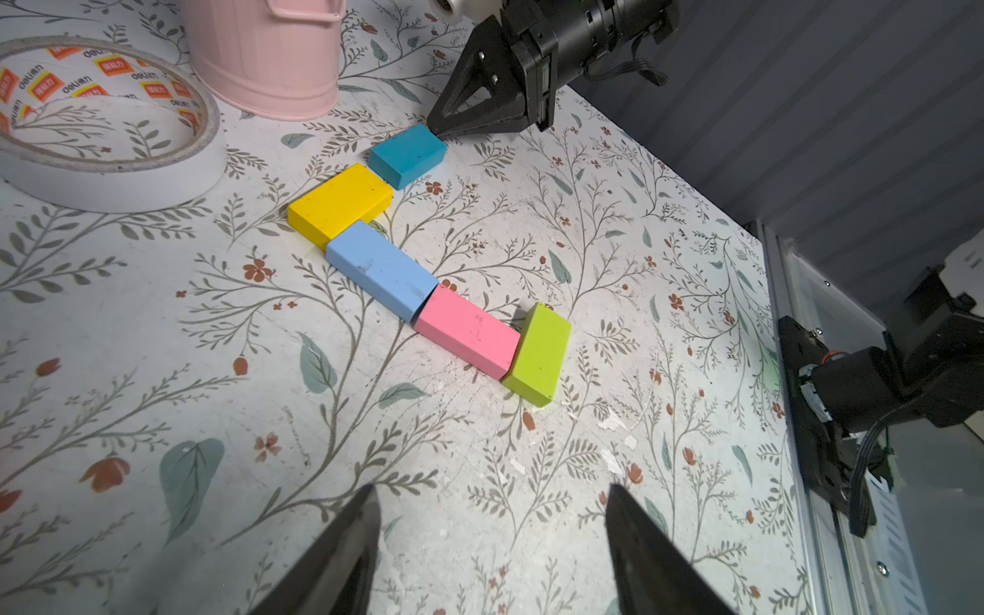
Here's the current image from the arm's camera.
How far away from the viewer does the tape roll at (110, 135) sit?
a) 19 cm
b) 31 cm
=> a
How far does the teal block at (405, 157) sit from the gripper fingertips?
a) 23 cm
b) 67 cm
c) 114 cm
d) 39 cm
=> a
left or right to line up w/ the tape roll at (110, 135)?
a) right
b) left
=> b
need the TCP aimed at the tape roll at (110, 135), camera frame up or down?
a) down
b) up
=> b
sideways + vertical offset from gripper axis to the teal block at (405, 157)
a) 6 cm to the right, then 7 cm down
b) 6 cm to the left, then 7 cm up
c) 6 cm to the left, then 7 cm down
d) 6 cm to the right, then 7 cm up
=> b
